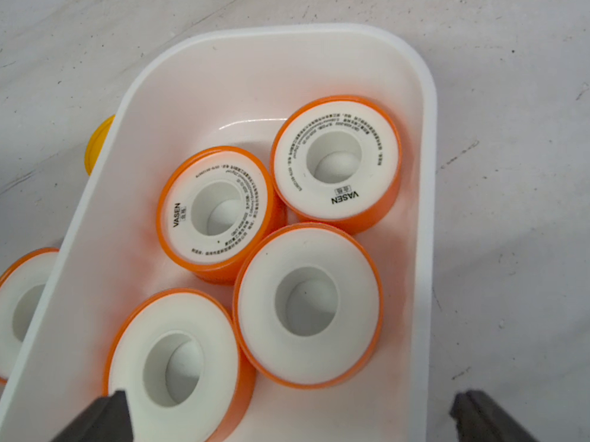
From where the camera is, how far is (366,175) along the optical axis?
0.209 metres

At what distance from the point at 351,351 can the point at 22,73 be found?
0.376m

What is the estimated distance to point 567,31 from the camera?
0.239 m

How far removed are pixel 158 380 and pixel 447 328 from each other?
14.5cm

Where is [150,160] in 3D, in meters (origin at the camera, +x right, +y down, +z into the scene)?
(-0.085, -0.034, 0.229)

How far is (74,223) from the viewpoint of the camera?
7.44 inches

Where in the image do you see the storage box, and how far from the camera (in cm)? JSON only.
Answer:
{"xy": [277, 35], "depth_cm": 20.7}

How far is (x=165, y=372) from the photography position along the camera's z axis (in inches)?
8.28

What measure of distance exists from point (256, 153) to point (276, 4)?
0.428 ft

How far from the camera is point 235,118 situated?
0.261m

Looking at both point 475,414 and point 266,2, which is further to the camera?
point 266,2

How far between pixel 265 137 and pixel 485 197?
135 mm

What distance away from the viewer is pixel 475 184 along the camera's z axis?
0.220 m

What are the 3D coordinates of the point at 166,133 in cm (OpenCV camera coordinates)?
(-7.8, -5.1, 23.7)

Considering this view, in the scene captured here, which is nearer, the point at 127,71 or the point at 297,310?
the point at 297,310

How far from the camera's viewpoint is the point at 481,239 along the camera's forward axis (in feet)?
0.689

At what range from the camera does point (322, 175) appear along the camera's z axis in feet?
0.753

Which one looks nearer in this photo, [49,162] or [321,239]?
[321,239]
